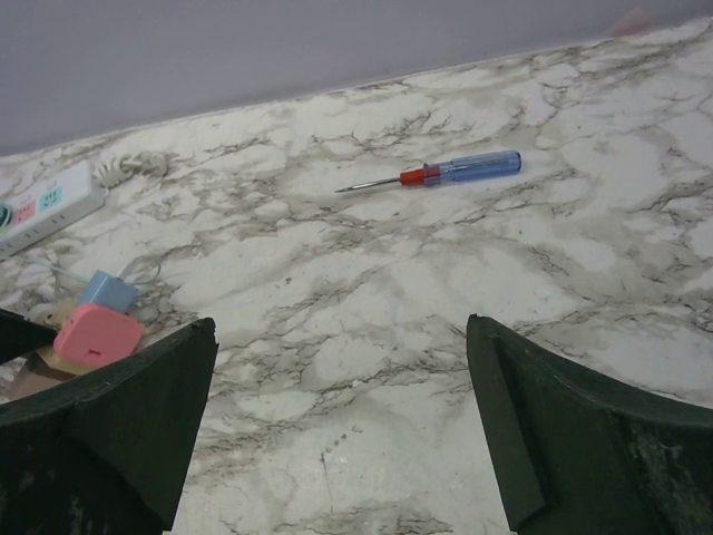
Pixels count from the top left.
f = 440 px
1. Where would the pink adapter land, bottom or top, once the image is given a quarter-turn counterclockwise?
Bottom
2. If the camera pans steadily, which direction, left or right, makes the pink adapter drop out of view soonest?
Right
